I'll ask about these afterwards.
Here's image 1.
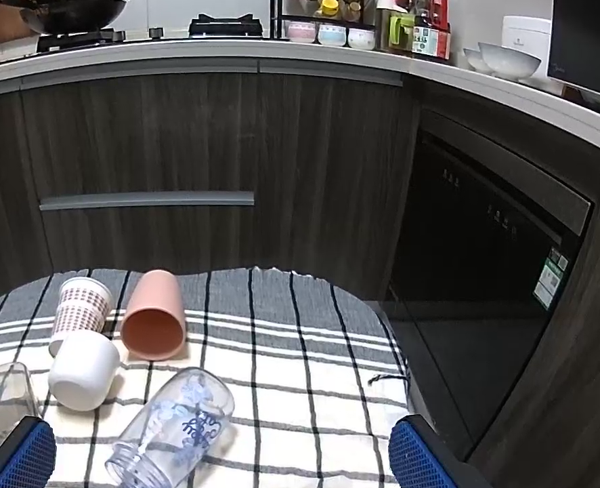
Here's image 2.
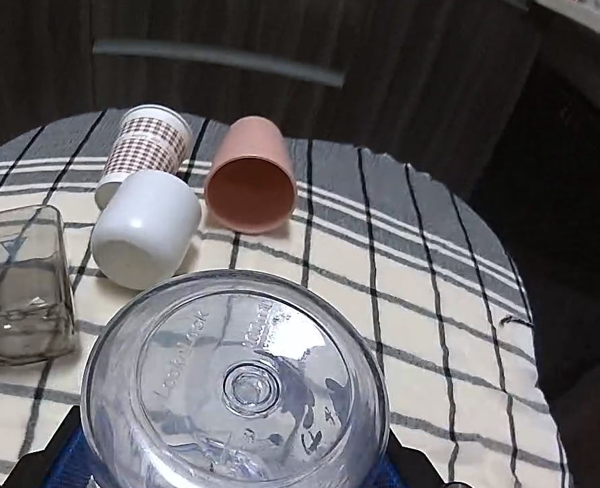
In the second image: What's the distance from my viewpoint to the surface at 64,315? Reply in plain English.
The range from the camera to the surface at 64,315 is 209 mm.
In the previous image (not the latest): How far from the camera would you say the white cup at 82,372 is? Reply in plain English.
The distance from the camera to the white cup at 82,372 is 353 mm.
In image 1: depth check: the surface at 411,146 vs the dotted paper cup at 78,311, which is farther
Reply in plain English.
Comparing how far the surface at 411,146 and the dotted paper cup at 78,311 are from the camera, the farther is the surface at 411,146.
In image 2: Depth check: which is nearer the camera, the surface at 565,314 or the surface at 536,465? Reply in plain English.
Of the two, the surface at 565,314 and the surface at 536,465, the one nearest the camera is the surface at 536,465.
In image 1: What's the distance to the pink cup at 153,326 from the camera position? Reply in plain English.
The distance from the camera to the pink cup at 153,326 comes out to 469 mm.
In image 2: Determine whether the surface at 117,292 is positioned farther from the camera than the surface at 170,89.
No
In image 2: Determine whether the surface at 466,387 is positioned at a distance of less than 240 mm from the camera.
No
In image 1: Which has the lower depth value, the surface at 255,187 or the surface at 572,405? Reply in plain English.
For the surface at 255,187 versus the surface at 572,405, closer to the camera is the surface at 572,405.
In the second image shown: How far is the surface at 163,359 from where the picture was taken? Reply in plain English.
Along the camera's viewing axis, the surface at 163,359 is 81 mm out.
